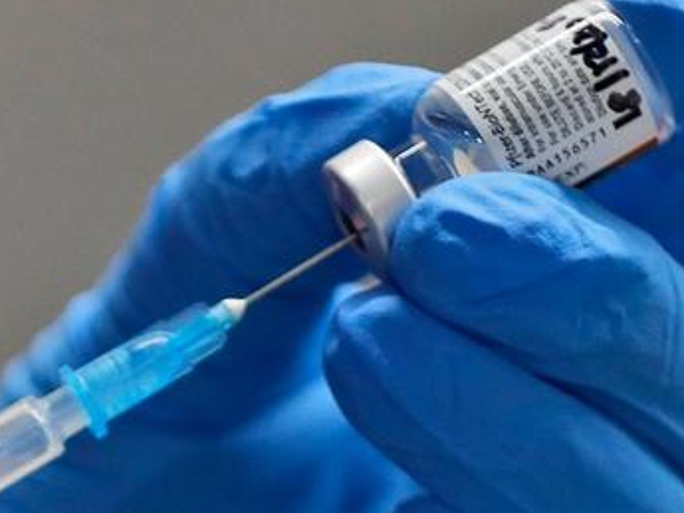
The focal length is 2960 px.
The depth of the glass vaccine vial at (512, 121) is 28 centimeters.
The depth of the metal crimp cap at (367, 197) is 29 centimeters.
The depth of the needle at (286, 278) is 29 centimeters.
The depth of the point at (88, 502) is 33 centimeters.
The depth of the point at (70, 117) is 44 centimeters.
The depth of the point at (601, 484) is 29 centimeters.
